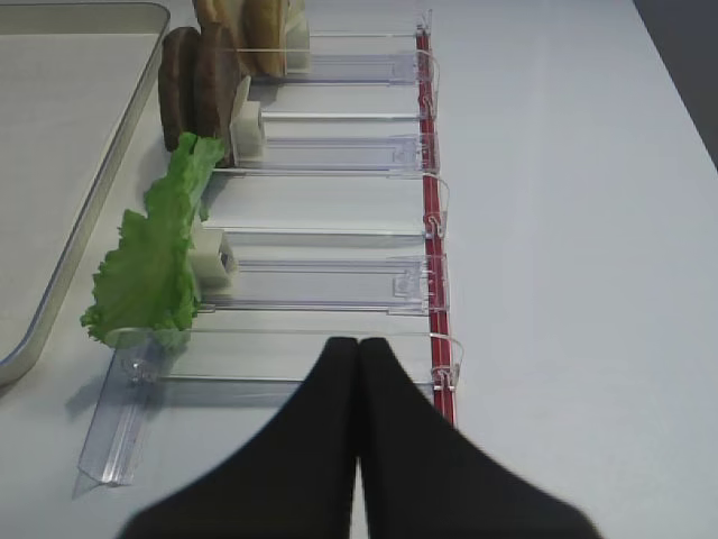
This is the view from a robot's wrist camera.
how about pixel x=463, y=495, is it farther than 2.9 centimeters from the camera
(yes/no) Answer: yes
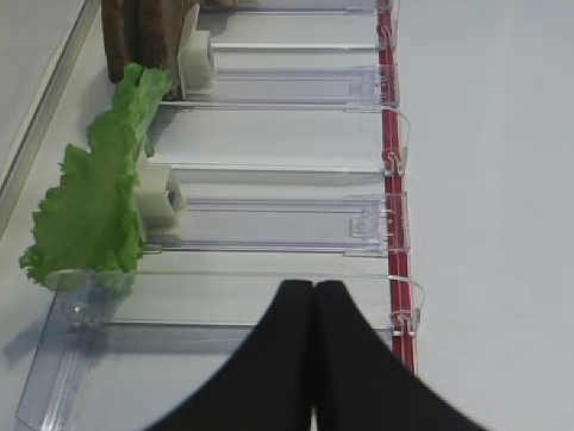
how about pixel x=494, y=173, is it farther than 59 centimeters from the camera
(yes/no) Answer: no
